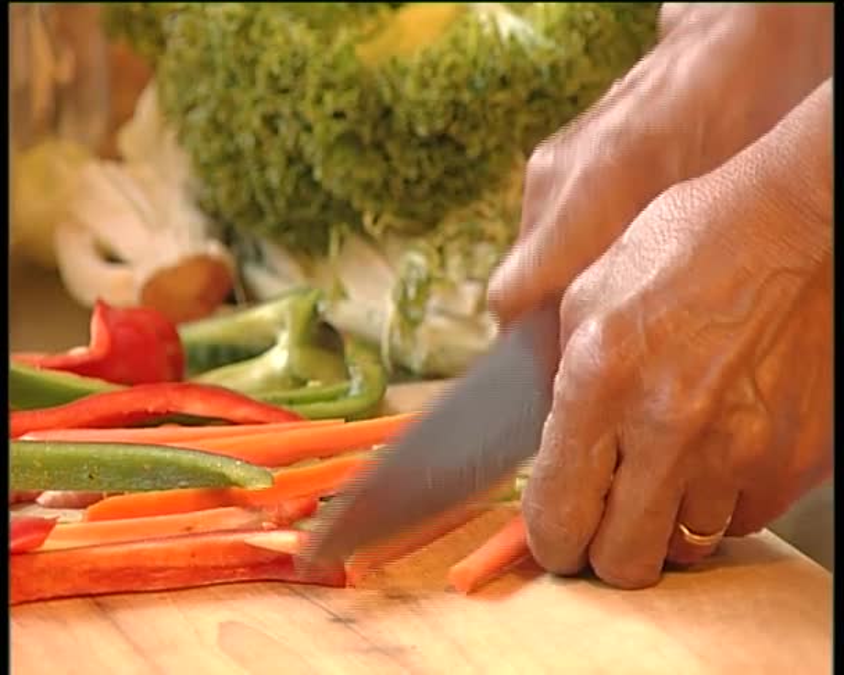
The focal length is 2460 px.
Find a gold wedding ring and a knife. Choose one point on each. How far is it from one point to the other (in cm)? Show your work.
Gold wedding ring: at (703, 538), depth ≈ 86.5 cm
Knife: at (451, 445), depth ≈ 89.5 cm
Gap across the image ≈ 9.4 cm
Depth gap = 89.5 − 86.5 = 3.0 cm
Total distance = √(gap across the image² + depth gap²) = √(9.4² + 3.0²) = 9.9 cm
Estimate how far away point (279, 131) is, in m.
1.213
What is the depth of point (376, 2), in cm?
124.3
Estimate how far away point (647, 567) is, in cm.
86.7
